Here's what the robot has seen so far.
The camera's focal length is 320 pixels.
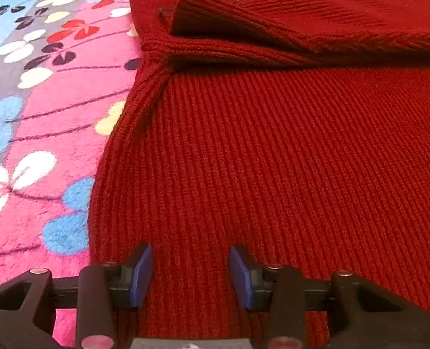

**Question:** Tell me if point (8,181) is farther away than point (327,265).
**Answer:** yep

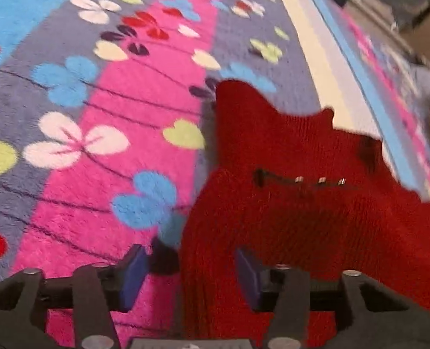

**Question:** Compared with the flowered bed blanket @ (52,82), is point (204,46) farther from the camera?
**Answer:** yep

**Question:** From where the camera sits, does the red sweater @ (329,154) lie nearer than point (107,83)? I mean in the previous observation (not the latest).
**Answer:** yep

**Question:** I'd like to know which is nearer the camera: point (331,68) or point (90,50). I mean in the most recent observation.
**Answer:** point (90,50)

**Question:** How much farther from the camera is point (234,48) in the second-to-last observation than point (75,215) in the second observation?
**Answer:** 0.043 metres

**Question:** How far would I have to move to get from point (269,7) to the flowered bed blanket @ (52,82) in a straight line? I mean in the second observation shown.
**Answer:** 0.626 metres

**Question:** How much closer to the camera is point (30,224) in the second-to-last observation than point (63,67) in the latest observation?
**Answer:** 0.091 metres

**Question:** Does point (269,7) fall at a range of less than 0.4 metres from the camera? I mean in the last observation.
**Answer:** nope

